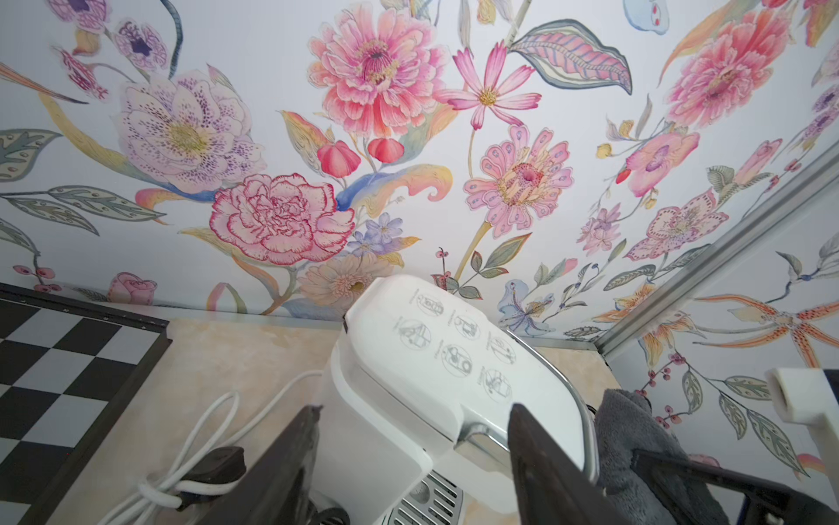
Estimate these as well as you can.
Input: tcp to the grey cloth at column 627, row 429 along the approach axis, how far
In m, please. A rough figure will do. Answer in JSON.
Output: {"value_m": 0.09}
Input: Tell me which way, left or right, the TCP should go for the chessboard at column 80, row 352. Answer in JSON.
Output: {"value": "left"}
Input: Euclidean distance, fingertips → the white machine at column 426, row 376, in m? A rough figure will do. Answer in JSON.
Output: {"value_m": 0.09}
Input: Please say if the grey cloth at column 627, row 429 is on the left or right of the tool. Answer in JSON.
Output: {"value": "right"}
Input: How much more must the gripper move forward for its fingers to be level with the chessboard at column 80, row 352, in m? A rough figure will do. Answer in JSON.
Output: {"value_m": 0.15}
